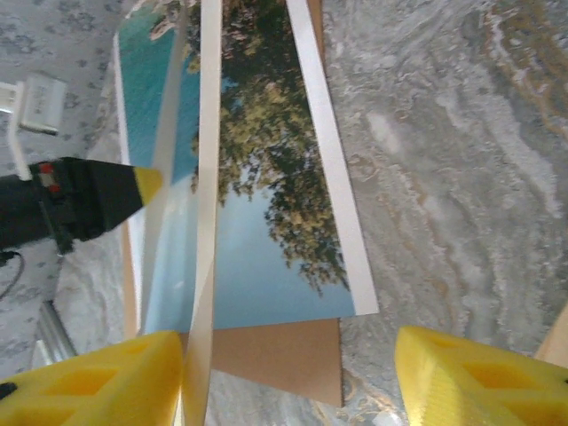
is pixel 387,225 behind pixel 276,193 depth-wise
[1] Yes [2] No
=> [2]
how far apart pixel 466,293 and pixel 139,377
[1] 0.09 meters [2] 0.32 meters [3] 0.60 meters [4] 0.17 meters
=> [4]
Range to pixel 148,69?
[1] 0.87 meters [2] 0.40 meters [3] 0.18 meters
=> [2]
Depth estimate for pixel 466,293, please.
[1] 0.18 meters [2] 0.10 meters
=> [1]
